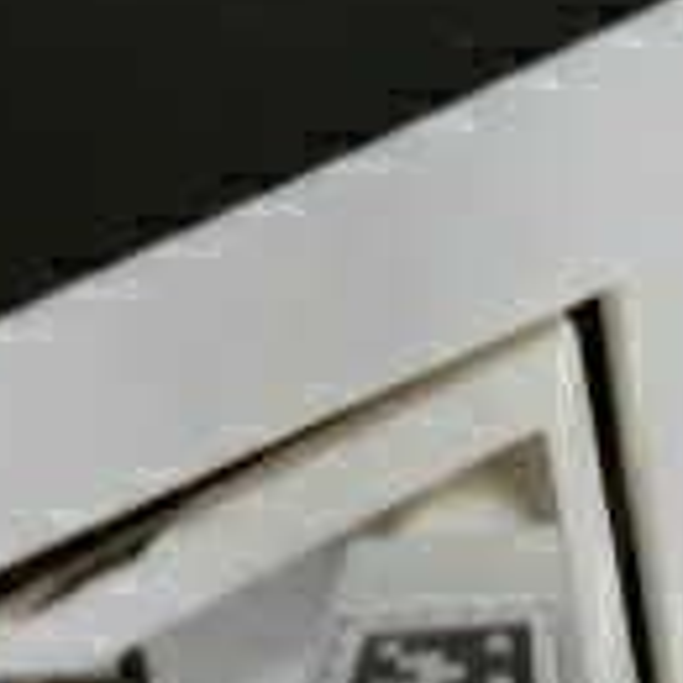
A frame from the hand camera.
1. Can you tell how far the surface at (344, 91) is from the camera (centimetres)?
15.0 cm
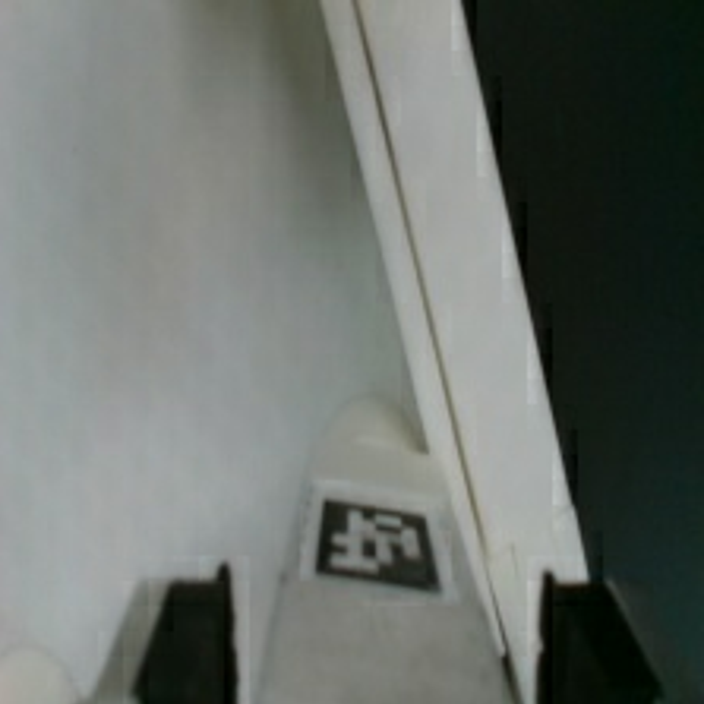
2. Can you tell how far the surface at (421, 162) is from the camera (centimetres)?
11.3 cm
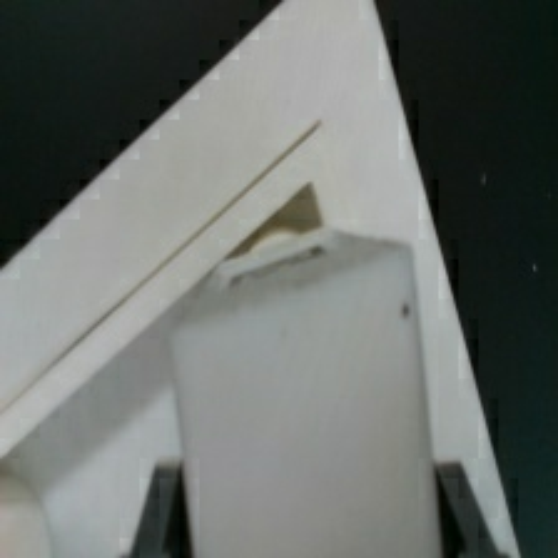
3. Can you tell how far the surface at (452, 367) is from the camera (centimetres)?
11.1 cm
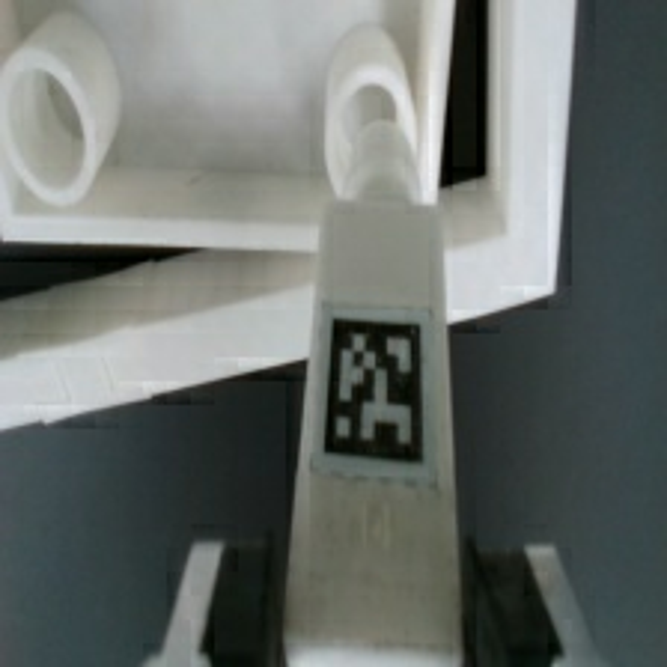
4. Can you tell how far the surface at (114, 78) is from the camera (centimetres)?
18.6 cm
